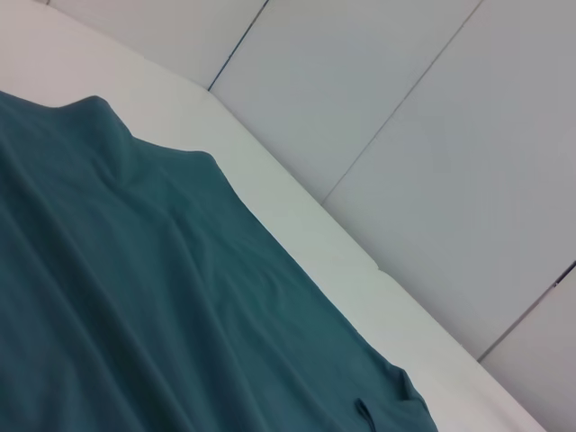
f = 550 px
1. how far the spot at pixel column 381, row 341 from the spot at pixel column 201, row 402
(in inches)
Roughly 13.4 in in a straight line.
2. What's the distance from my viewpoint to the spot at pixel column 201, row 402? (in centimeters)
Maybe 33.3 cm.
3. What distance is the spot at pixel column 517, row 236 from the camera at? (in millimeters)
Depth: 847 mm.
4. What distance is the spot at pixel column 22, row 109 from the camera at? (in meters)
About 0.507 m.
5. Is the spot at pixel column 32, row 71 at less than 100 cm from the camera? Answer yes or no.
Yes
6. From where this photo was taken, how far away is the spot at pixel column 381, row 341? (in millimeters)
630 mm or so.
